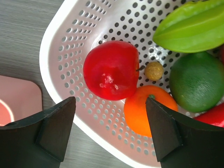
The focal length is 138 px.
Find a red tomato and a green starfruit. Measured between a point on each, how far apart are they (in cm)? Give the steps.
Red tomato: at (111, 70), depth ≈ 14.9 cm
Green starfruit: at (192, 28), depth ≈ 15.0 cm
Gap in the image plane ≈ 10.1 cm
Depth gap = 15.0 − 14.9 = 0.1 cm
Total distance = √(gap in the image plane² + depth gap²) = √(10.1² + 0.1²) = 10.1 cm
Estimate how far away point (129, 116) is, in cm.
18.4
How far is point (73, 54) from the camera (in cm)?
19.1
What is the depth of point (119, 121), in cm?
21.8
